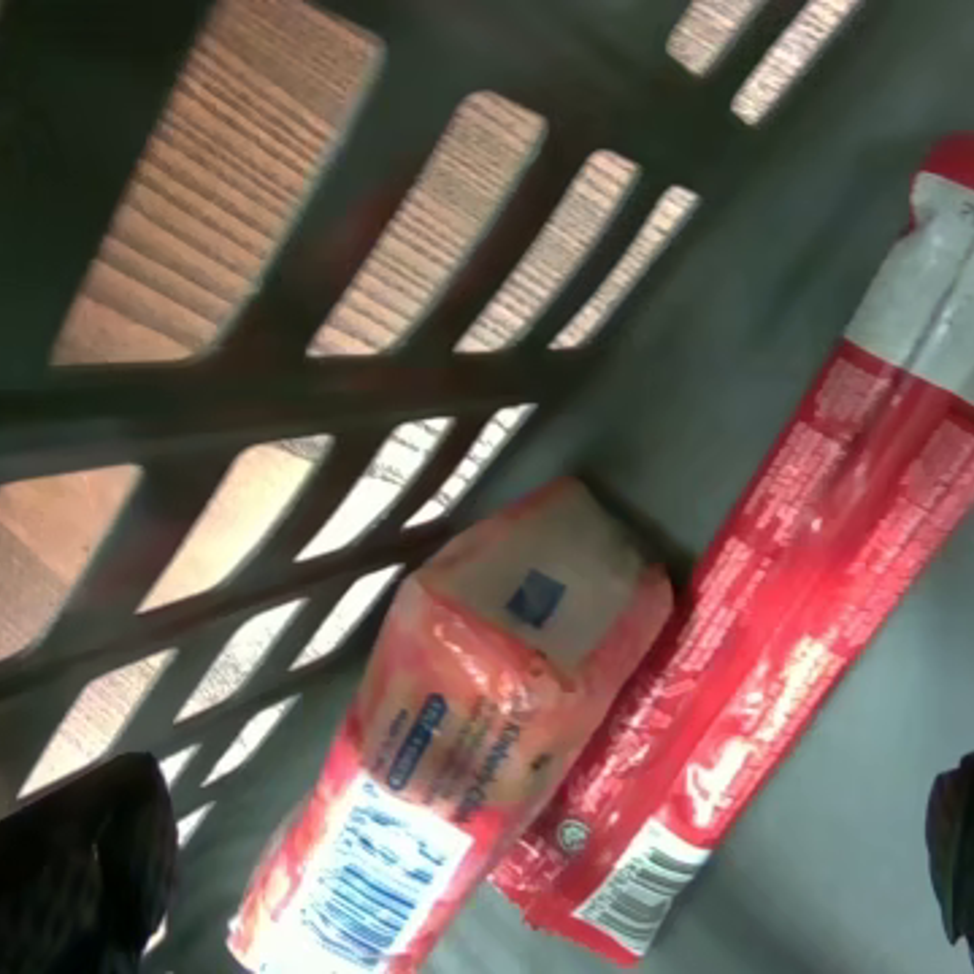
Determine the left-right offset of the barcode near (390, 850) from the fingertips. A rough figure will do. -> 0.02 meters to the left
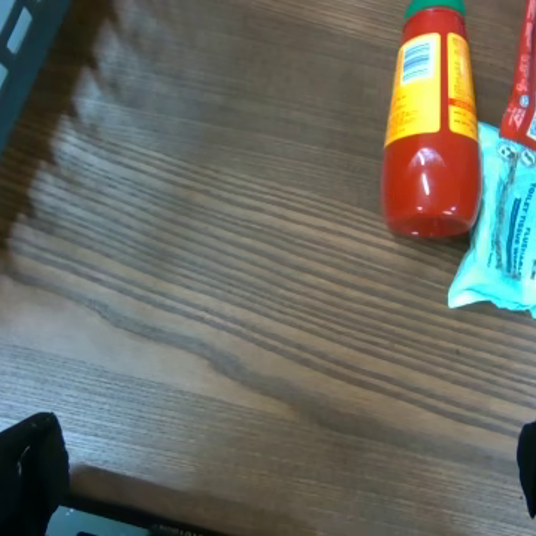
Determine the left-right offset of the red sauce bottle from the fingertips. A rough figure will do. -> 0.08 meters to the right
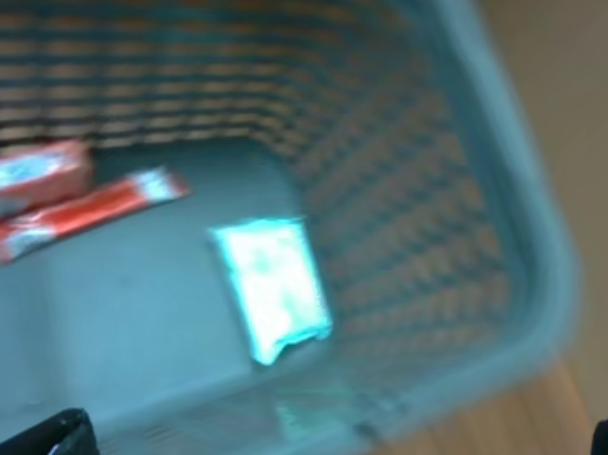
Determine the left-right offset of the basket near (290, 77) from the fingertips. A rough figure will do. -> 0.05 meters to the left
